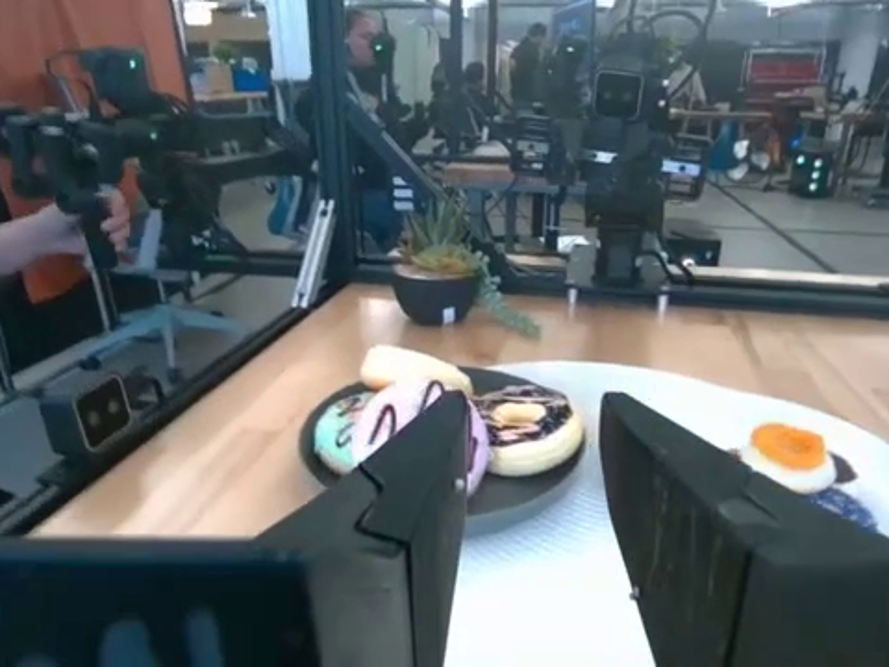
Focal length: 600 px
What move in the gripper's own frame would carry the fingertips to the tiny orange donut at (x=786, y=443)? 6.8in to the right / 5.0in down / 8.1in forward.
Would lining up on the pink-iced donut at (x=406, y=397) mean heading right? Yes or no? No.
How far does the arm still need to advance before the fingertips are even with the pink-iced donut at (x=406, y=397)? 9.3in.
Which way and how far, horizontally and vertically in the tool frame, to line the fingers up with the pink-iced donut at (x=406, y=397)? 2.0in to the left / 4.4in down.
